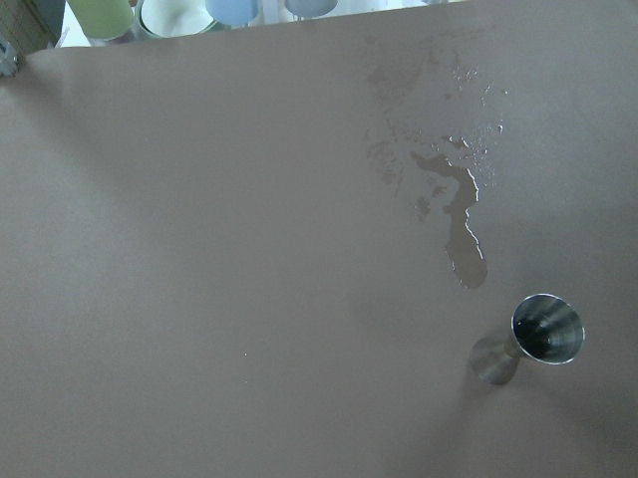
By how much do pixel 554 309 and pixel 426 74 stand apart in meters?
0.342

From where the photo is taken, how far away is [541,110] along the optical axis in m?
0.529

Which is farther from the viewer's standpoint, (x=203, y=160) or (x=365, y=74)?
(x=365, y=74)

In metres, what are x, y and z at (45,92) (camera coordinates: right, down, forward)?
(-0.329, -0.180, 0.555)

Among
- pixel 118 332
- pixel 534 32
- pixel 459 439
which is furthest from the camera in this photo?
pixel 534 32

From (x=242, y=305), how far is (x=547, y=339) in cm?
26.0

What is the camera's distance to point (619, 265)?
17.68 inches

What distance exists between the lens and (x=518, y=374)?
0.408 m

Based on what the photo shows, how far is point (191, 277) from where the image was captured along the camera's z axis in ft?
1.486

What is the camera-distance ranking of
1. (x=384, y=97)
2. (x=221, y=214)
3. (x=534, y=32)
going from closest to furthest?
(x=221, y=214)
(x=384, y=97)
(x=534, y=32)

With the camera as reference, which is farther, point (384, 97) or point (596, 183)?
point (384, 97)

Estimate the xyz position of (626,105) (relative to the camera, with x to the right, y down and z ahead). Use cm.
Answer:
(35.2, -15.7, 52.9)

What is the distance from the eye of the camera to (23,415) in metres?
0.401

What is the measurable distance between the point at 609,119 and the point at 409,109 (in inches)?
8.84

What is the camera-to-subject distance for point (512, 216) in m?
0.473

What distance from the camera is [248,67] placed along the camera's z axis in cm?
56.5

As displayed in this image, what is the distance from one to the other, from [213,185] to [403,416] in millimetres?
297

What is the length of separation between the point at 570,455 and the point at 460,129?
33.6 cm

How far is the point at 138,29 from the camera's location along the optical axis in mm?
661

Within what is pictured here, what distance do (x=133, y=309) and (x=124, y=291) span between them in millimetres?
22

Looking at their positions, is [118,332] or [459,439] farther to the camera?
[118,332]

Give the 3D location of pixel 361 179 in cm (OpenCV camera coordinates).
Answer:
(4.5, -6.6, 49.6)

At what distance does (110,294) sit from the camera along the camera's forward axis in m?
0.447
